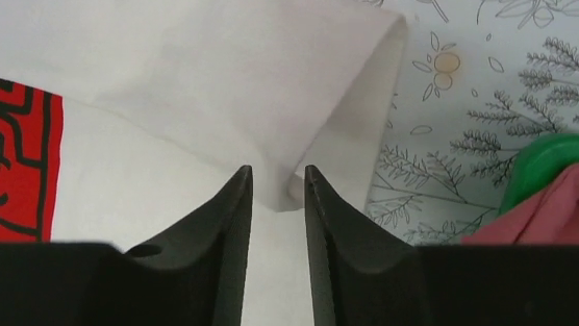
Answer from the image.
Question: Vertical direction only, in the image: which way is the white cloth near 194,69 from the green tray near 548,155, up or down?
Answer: up

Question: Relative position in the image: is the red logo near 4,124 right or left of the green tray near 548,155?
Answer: left

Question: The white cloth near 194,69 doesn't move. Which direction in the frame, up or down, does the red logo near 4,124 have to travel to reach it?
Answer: up

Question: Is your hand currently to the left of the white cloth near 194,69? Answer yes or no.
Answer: no

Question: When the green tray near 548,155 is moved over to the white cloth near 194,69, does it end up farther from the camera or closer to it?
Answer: farther

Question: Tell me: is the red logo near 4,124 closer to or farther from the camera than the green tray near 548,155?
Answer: farther

